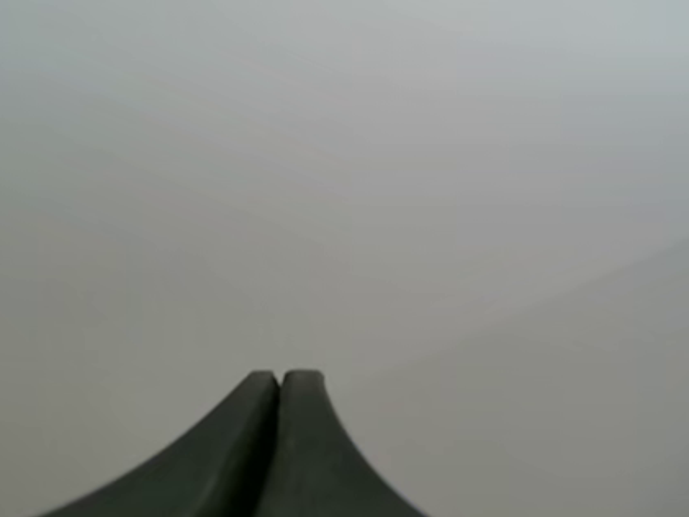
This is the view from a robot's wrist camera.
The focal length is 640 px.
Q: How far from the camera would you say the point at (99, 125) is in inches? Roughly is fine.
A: 15 inches, roughly.
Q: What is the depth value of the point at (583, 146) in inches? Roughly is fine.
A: 15 inches or so.
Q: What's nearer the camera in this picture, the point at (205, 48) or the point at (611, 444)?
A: Closer: the point at (205, 48)
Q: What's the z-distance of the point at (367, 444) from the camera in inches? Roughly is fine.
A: 17 inches or so.
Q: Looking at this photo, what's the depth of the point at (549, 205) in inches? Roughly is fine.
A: 15 inches.
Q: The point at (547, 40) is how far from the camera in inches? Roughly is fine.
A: The camera is 14 inches from the point at (547, 40).
